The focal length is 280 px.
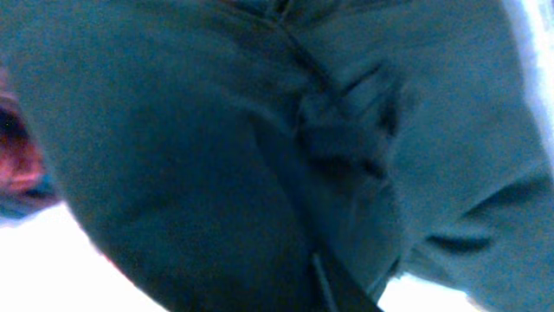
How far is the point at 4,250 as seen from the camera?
0.261 metres

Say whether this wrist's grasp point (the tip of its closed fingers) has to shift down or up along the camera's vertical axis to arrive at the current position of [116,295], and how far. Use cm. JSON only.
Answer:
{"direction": "down", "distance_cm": 10.2}

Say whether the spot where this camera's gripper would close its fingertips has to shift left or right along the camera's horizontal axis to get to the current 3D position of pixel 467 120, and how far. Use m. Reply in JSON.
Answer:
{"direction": "right", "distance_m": 0.146}

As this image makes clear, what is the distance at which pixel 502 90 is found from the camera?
211 mm

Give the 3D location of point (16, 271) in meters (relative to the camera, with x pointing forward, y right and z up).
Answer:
(0.261, -0.246, -0.108)

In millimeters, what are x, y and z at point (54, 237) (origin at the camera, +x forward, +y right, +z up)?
(268, -217, -77)

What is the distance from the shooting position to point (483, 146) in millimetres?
214

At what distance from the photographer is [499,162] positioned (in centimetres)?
21.3

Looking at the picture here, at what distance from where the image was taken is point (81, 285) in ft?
0.881

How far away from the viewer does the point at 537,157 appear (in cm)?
21.1

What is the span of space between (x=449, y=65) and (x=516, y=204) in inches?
4.76

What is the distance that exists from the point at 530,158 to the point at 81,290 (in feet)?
1.333

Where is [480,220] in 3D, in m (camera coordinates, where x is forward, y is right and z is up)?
(0.223, 0.161, -0.051)

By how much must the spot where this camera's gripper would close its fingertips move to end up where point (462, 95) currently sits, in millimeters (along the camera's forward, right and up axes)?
(117, 141, 80)

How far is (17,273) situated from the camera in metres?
0.261

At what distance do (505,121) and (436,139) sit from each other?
53mm

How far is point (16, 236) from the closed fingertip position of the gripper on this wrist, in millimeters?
301

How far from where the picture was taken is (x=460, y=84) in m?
0.212

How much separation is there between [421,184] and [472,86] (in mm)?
84

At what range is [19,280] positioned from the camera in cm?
26.1

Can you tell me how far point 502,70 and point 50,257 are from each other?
0.424 m

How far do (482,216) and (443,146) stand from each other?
6.6 centimetres
